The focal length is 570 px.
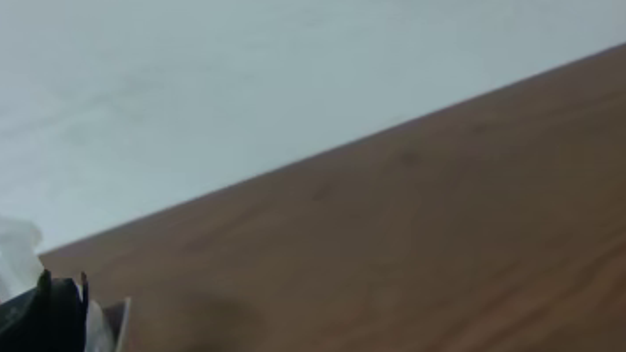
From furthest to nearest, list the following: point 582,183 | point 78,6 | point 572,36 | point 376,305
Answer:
1. point 572,36
2. point 78,6
3. point 582,183
4. point 376,305

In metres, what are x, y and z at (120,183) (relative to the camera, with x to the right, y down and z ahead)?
(-0.200, 0.007, 0.625)

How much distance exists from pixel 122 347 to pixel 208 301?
16.1 centimetres

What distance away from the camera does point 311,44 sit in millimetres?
569

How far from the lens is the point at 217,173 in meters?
0.630

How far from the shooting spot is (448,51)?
0.589m

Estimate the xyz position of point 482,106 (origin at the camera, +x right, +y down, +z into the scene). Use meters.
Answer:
(0.183, -0.075, 0.602)

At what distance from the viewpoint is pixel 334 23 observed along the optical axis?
22.05 inches

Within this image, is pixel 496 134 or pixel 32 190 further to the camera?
pixel 32 190

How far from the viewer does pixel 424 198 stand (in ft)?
1.628

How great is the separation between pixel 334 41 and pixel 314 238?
202mm

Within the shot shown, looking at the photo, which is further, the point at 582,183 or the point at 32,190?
the point at 32,190

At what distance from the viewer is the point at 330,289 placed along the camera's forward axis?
1.431 ft

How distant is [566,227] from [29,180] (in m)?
0.519

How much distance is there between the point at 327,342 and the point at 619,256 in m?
0.198

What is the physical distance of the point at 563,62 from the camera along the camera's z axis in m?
0.613

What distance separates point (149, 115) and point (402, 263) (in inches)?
12.15

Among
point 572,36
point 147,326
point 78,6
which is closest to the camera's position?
point 147,326

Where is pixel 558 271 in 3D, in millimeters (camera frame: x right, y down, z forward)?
(159, 62, 365)

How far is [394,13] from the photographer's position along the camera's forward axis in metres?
0.562

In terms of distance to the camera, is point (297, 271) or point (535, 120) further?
point (535, 120)

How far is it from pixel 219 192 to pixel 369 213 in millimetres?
209

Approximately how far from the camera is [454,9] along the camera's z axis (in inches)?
22.40
